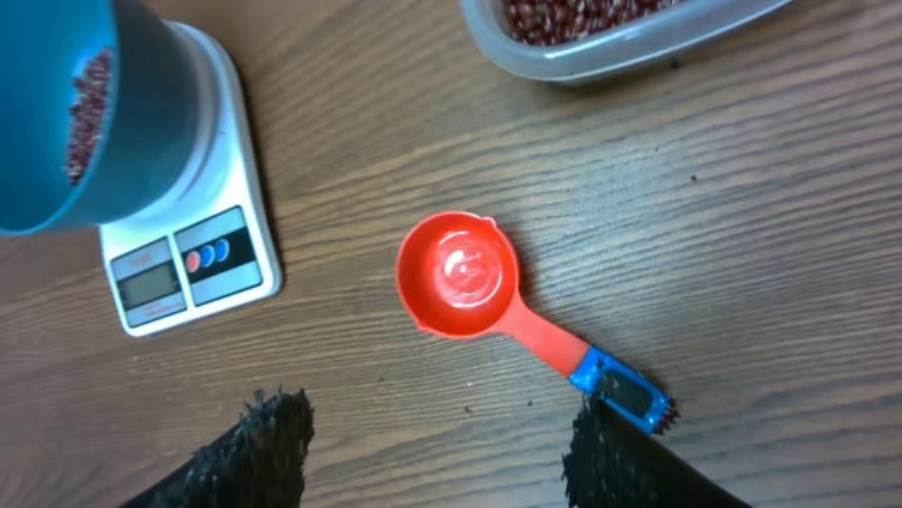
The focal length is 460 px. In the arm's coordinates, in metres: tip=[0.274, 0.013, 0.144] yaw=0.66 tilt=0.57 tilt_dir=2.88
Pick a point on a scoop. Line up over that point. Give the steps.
Scoop: at (455, 270)
Where the gripper would land: (549, 331)
Gap right in the picture ≈ -0.051 m
Gap up in the picture ≈ 0.028 m
Picture right, in the arm's axes = (cos(yaw), sin(yaw)) = (cos(0.66), sin(0.66)) = (0.790, 0.613)
Picture up, in the arm's axes = (-sin(yaw), cos(yaw)) = (-0.613, 0.790)
Move = gap right × picture right + gap up × picture up = -0.051 × (0.790, 0.613) + 0.028 × (-0.613, 0.790) = (-0.057, -0.009) m
Goal = tip + move = (0.274, 0.013) + (-0.057, -0.009) = (0.217, 0.004) m
Length of the move = √((-0.057)² + (-0.009)²) = 0.058 m
Already lined up (within 0.02 m)? 0.058 ≥ 0.02, so no
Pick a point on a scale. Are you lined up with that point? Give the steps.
Scale: at (189, 251)
Where the gripper would land: (549, 331)
Gap right in the picture ≈ -0.252 m
Gap up in the picture ≈ 0.037 m
Picture right, in the arm's axes = (cos(yaw), sin(yaw)) = (cos(0.66), sin(0.66)) = (0.790, 0.613)
Picture up, in the arm's axes = (-sin(yaw), cos(yaw)) = (-0.613, 0.790)
Move = gap right × picture right + gap up × picture up = -0.252 × (0.790, 0.613) + 0.037 × (-0.613, 0.790) = (-0.222, -0.125) m
Goal = tip + move = (0.274, 0.013) + (-0.222, -0.125) = (0.052, -0.112) m
Length of the move = √((-0.222)² + (-0.125)²) = 0.255 m
Lined up (within 0.02 m)? 0.255 ≥ 0.02, so no
